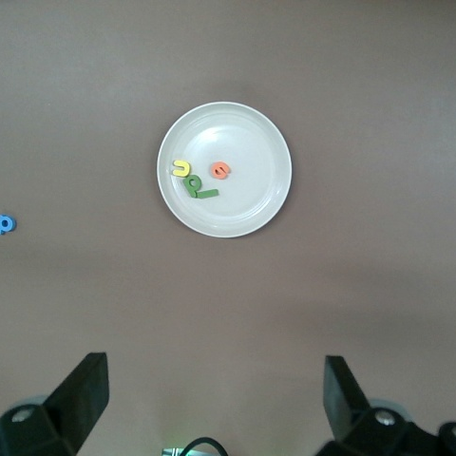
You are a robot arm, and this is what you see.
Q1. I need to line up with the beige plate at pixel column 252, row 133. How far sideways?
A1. Right: 1.1 inches.

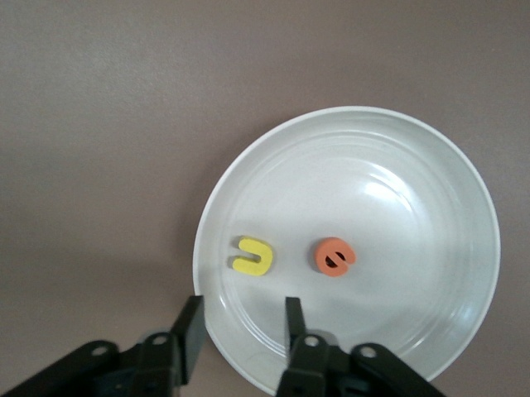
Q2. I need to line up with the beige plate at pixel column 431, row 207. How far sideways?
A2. Right: 4.9 inches.

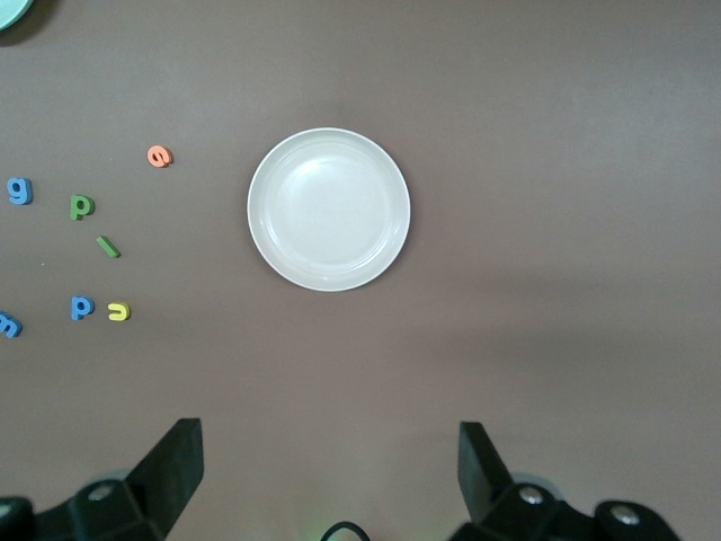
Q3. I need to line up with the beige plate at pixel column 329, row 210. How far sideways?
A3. Left: 1.1 inches.

